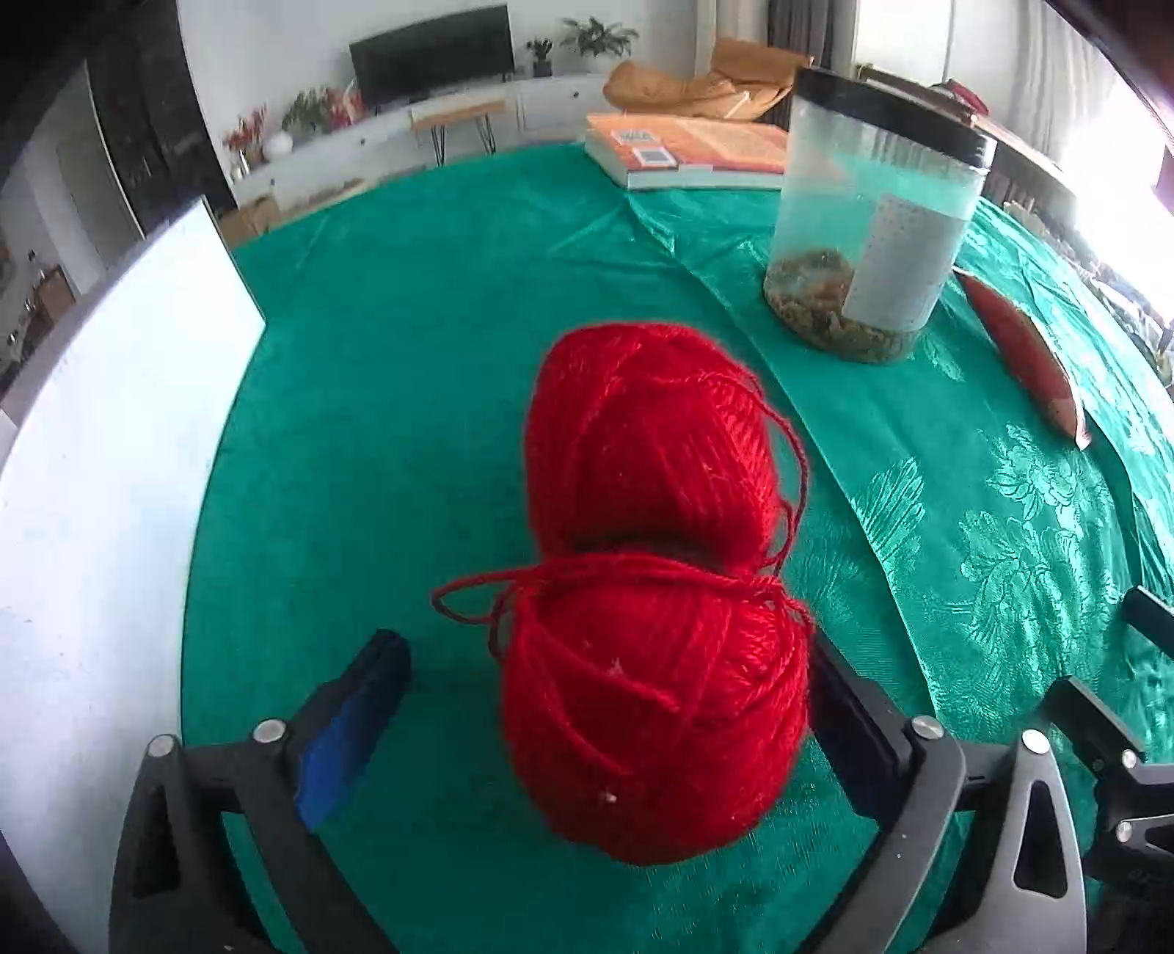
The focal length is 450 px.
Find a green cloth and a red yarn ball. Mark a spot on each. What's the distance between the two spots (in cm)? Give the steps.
Green cloth: pixel (968, 555), depth ~ 11.9 cm
Red yarn ball: pixel (646, 425), depth ~ 7.9 cm
Difference in the image plane ~ 12.7 cm
Depth difference = 11.9 - 7.9 = 4.0 cm
Straight-line distance = sqrt(difference in the image plane**2 + depth difference**2) = sqrt(12.7**2 + 4.0**2) = 13.3 cm
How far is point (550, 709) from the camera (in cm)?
6.5
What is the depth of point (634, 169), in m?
0.249
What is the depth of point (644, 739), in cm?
6.1
